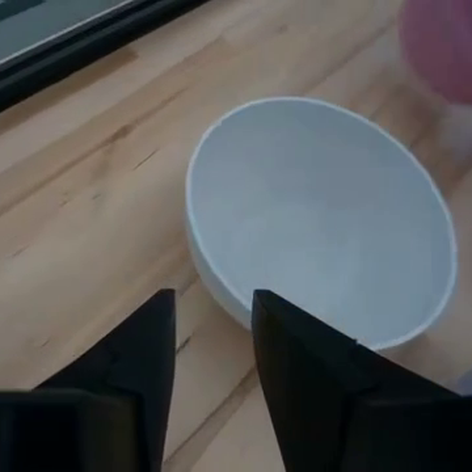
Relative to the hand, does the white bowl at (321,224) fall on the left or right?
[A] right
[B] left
A
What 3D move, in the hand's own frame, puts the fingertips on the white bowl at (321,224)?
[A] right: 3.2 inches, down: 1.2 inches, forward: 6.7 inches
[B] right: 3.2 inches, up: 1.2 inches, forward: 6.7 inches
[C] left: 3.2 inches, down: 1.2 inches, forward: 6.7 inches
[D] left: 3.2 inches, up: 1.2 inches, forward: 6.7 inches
A
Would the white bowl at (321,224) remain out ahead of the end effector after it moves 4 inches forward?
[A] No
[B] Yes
B
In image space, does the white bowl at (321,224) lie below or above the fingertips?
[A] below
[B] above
B
